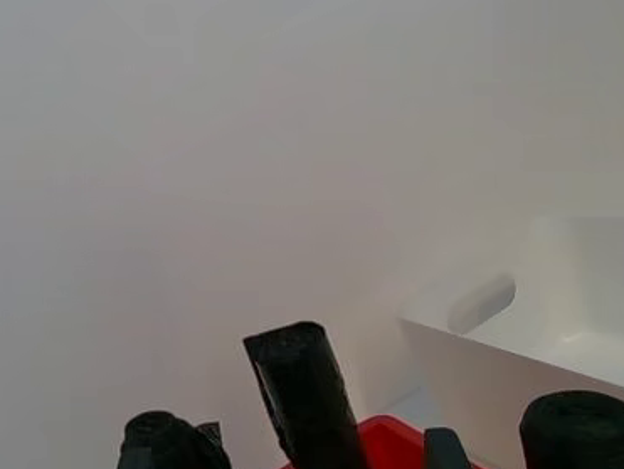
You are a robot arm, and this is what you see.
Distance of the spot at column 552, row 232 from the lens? It's 58.1 centimetres away.
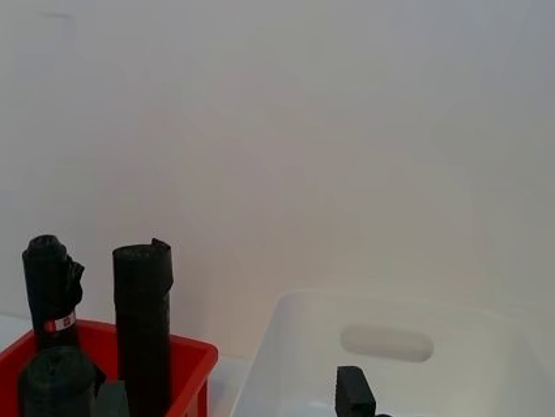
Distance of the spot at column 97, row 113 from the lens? It's 51.6 centimetres away.
